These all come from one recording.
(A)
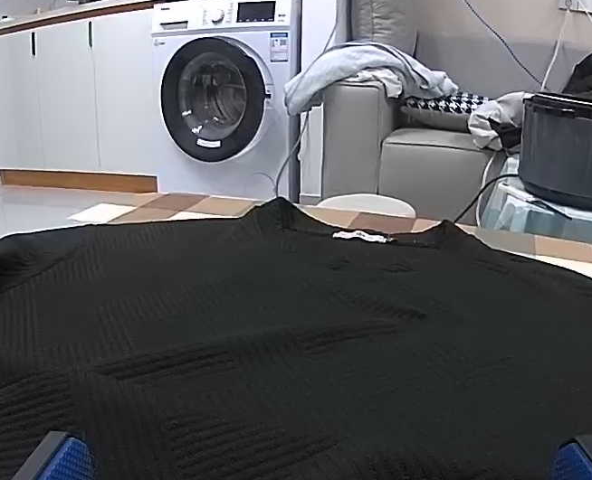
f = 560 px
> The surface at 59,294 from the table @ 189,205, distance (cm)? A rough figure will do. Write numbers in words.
twenty-seven centimetres
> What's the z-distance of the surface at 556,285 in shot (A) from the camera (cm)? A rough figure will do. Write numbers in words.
thirty-six centimetres
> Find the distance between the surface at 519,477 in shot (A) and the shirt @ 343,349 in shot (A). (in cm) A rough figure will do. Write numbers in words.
thirteen centimetres
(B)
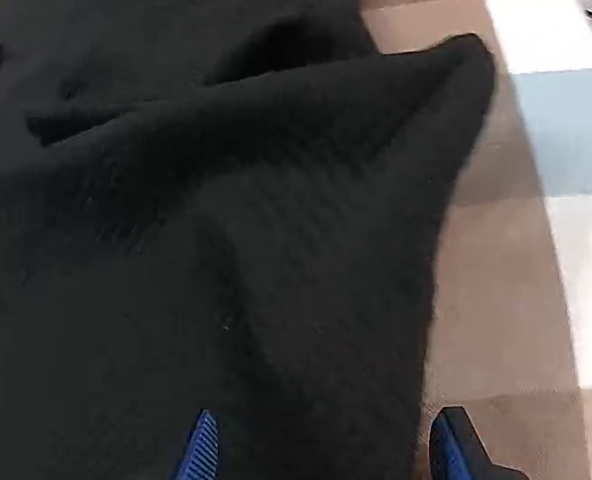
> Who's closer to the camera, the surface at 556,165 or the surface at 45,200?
the surface at 556,165
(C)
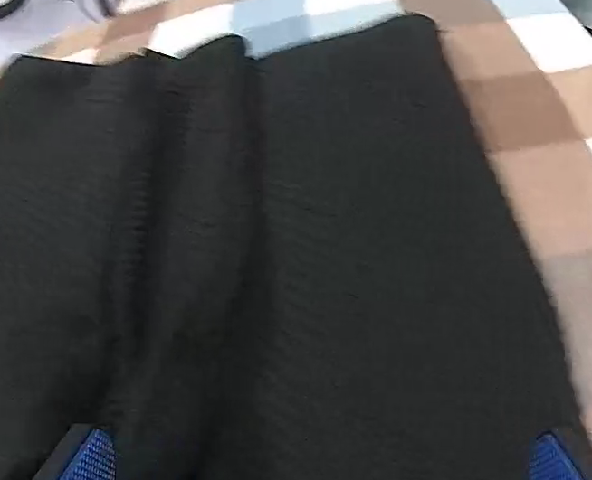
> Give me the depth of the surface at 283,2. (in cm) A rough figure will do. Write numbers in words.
forty-two centimetres
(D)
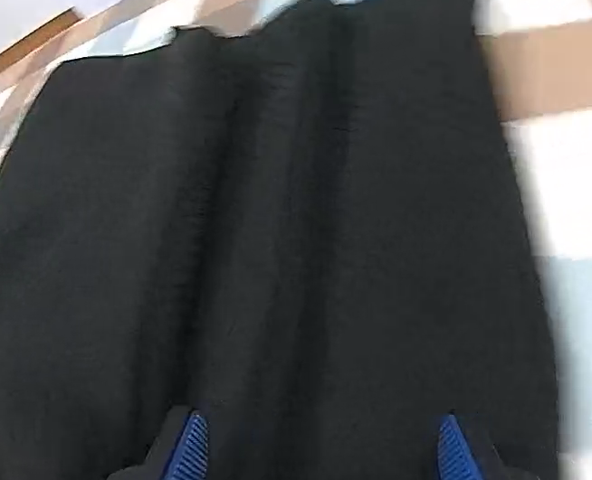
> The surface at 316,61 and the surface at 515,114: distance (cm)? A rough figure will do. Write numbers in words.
nine centimetres
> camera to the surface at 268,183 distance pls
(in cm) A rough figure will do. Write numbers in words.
twenty-two centimetres
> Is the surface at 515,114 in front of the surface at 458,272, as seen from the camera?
no
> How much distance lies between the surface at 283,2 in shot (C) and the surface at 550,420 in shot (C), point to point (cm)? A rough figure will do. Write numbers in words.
thirty-eight centimetres
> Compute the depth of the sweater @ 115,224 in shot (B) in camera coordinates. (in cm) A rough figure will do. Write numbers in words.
twenty-one centimetres
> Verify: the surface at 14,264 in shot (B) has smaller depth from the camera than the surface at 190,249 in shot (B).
no
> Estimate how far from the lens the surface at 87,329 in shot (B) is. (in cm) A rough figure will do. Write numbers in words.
eighteen centimetres
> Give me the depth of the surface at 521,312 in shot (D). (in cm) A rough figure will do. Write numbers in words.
sixteen centimetres
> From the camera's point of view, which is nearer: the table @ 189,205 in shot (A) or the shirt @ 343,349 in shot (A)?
the shirt
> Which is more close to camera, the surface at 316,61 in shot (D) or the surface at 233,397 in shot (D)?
the surface at 233,397 in shot (D)
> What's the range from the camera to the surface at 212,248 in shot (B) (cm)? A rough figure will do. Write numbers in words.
eighteen centimetres
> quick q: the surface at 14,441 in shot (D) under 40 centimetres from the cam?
yes
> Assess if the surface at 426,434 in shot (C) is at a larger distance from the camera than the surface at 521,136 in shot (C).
no
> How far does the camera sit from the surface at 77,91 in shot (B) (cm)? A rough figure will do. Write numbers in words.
twenty-eight centimetres
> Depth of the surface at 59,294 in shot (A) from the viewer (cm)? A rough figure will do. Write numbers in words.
thirty-seven centimetres
